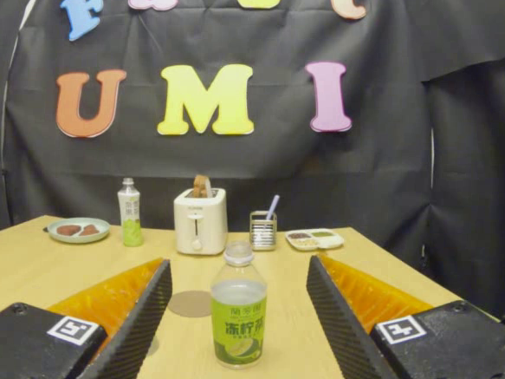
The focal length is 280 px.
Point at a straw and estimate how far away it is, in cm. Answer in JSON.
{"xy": [272, 208], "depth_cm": 73.1}
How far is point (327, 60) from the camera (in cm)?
94.8
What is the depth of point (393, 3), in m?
0.967
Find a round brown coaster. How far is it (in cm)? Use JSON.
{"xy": [190, 303], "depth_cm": 38.1}
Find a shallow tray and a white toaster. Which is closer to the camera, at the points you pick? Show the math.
Shallow tray: pixel (314, 238), depth ≈ 69.0 cm
White toaster: pixel (201, 221), depth ≈ 61.2 cm
Compare the depths: 61.2 < 69.0
Closer: white toaster
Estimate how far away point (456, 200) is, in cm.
75.4
